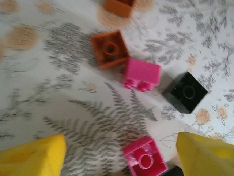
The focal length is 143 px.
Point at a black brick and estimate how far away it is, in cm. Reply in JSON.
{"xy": [185, 91], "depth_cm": 14.6}
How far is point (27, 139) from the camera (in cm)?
13.9
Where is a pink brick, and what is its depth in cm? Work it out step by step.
Position in the image: (145, 157)
Edges: (129, 167), (159, 151)
Apparent size = sqrt((159 - 129)^2 + (167 - 151)^2) = 34 px
True size ≈ 3.1 cm
Depth = focal length * true size / apparent size = 143 * 3.1 / 34 = 13.0 cm
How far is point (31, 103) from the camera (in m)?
0.144
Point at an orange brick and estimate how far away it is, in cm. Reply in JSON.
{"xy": [110, 49], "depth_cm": 14.6}
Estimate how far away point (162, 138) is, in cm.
15.9
